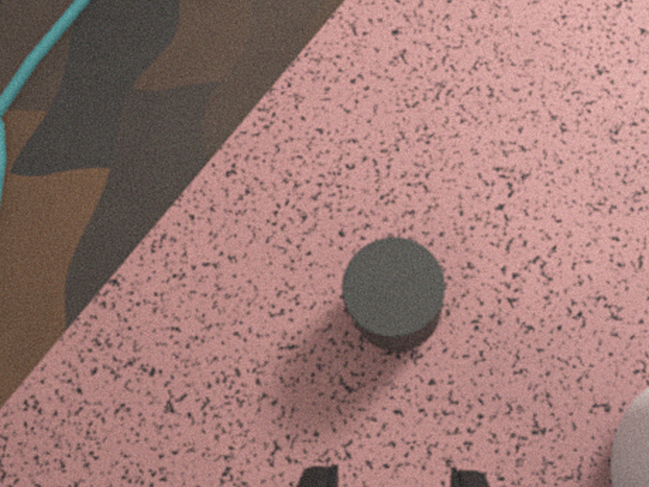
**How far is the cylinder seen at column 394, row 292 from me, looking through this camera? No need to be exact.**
around 19 cm

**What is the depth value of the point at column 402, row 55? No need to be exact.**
around 26 cm

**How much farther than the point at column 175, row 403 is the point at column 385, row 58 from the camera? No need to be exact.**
around 4 cm

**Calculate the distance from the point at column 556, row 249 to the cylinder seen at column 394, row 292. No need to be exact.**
around 8 cm

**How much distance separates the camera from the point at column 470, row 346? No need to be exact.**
around 22 cm

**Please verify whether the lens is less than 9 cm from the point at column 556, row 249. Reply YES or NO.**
NO

